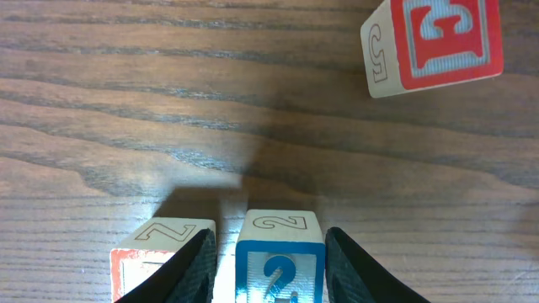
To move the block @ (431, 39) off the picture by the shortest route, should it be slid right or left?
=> right
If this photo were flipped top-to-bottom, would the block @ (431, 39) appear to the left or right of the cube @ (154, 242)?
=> right
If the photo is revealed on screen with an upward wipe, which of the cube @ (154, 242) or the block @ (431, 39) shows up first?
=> the cube
